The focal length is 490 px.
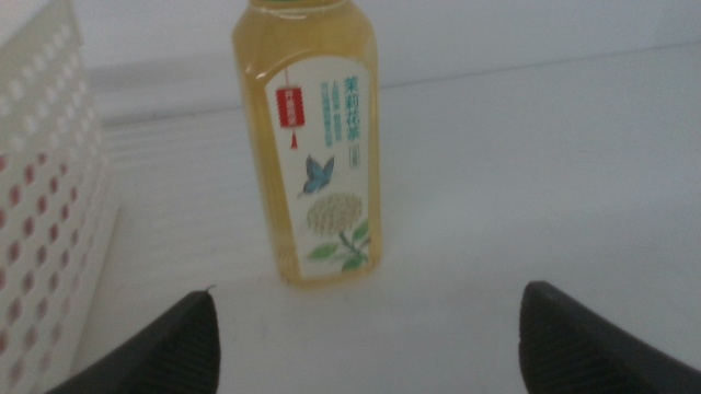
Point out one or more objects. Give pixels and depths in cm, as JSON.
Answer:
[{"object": "tea bottle", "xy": [318, 153], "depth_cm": 21.5}, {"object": "dustbin", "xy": [44, 164], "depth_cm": 24.0}]

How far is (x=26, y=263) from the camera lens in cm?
21.9

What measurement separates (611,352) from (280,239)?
0.612ft

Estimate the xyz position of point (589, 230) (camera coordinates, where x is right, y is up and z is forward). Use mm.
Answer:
(141, -19, 301)

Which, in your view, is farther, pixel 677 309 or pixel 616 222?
pixel 616 222

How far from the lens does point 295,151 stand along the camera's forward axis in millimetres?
213

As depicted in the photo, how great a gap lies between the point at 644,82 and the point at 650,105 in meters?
0.05

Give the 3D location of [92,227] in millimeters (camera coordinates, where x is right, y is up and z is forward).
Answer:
(-156, -16, 295)

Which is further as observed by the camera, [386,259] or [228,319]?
[386,259]

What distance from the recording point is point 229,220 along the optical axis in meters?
0.33

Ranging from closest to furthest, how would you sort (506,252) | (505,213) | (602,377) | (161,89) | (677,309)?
(602,377)
(677,309)
(506,252)
(505,213)
(161,89)

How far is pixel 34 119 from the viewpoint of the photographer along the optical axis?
9.29 inches

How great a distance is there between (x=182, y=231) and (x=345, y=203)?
140 mm

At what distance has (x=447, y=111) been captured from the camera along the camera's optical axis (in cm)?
43.6

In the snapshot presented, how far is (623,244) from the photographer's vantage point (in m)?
0.29

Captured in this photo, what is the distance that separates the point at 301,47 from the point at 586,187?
23.5 centimetres

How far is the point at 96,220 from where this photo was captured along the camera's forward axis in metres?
0.30

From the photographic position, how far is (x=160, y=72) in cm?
43.8
